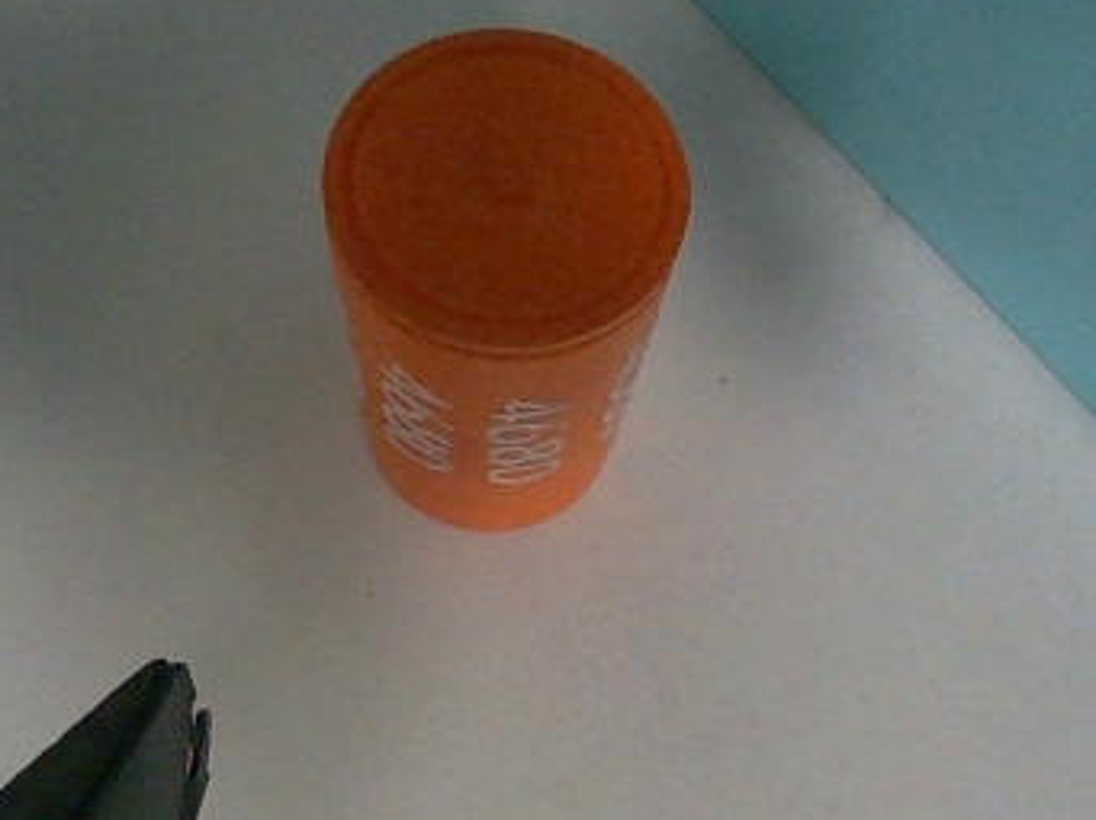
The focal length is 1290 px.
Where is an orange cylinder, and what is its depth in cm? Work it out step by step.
Pixel: (503, 184)
Endpoints: (330, 222), (650, 328)
Size in the image = sqrt((650 - 330)**2 + (328 - 222)**2) = 337 px
Physical size ~ 4.2 cm
Depth = focal length * physical size / size in the image = 1290 * 4.2 / 337 = 16.1 cm
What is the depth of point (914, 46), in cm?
21.8
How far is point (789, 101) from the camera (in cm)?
26.9
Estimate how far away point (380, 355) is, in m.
0.170
